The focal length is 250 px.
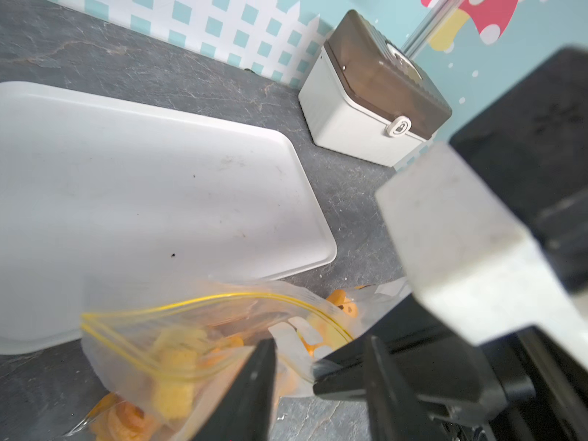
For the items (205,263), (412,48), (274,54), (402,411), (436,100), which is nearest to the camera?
(402,411)

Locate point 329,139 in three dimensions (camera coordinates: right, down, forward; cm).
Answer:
(8.3, -17.3, 55.2)

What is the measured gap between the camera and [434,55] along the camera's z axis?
67.8 centimetres

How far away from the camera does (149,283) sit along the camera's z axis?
26.8 centimetres

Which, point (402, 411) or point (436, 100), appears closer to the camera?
point (402, 411)

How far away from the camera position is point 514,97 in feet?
0.13

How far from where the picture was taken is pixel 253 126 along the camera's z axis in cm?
48.7

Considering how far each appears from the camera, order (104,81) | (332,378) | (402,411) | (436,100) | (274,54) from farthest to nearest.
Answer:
1. (274,54)
2. (436,100)
3. (104,81)
4. (332,378)
5. (402,411)

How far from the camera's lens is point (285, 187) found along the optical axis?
0.44 meters

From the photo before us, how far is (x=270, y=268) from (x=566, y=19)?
77.7cm

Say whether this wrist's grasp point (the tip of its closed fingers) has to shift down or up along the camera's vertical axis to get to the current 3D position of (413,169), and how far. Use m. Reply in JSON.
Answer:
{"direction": "up", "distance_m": 0.059}

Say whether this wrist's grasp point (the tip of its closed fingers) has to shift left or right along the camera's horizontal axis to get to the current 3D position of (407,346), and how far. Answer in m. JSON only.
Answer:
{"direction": "right", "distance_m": 0.040}

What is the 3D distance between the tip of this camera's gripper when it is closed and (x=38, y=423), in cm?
22.9

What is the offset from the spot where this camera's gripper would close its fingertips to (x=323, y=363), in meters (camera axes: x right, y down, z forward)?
(0.006, 0.018, 0.028)

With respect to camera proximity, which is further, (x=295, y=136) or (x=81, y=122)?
(x=295, y=136)

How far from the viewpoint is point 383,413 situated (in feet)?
0.22

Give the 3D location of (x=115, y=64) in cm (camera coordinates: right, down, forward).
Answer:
(-26.1, -21.7, 38.6)

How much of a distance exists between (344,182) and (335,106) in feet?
0.50

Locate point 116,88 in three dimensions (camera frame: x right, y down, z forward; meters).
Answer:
(-0.245, -0.173, 0.366)

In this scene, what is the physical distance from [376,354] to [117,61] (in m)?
0.50

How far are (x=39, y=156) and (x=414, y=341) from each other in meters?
0.37

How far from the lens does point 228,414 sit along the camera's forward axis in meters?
0.06

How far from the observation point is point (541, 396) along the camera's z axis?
7.7cm

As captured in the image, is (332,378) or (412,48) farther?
(412,48)

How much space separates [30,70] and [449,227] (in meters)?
0.47

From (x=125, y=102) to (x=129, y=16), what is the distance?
0.23m

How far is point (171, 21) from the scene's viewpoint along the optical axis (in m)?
0.48
